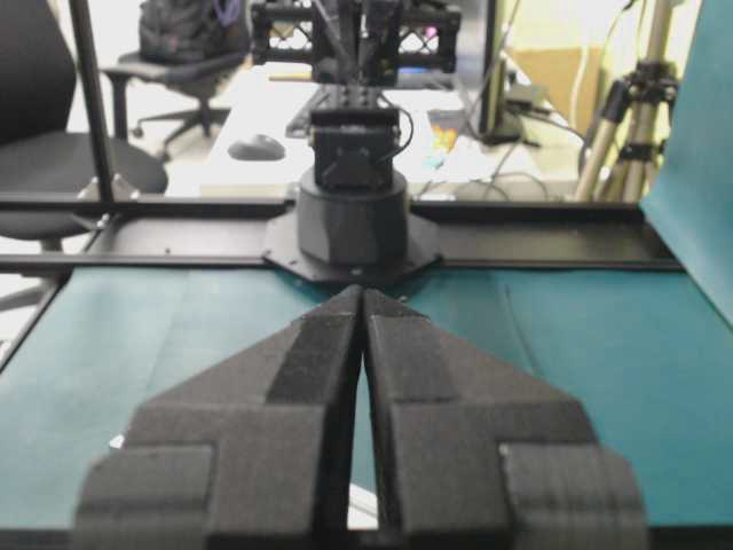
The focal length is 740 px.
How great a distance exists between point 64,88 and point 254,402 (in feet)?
7.004

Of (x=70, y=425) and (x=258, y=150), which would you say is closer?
(x=70, y=425)

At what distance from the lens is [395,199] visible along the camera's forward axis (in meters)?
0.777

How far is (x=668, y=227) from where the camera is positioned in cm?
88.6

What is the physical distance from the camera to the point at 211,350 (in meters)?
0.686

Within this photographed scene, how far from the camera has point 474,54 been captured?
54.76 inches

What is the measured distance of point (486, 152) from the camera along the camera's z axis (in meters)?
1.398

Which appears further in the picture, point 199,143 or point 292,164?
point 199,143

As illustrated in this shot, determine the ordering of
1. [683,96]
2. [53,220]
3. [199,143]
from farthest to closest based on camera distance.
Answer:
[199,143] > [53,220] > [683,96]

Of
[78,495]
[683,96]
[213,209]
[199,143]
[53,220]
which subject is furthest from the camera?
[199,143]

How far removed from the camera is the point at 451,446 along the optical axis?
0.088 meters

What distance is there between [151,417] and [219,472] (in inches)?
0.60

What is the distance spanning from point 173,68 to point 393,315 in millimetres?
3226

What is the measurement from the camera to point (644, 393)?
635 mm

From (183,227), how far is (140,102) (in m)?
3.278

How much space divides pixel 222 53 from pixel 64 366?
2.798 meters

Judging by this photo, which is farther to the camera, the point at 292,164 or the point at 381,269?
the point at 292,164

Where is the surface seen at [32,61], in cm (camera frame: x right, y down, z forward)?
(-83.5, -56.9, 188.6)

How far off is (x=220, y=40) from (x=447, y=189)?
228.0 cm

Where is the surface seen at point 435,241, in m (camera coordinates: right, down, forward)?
(0.085, -0.051, 0.857)

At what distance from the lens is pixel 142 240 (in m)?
0.888

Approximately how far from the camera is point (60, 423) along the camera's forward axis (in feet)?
1.946

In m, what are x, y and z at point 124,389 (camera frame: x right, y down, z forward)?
(-0.203, 0.088, 0.634)
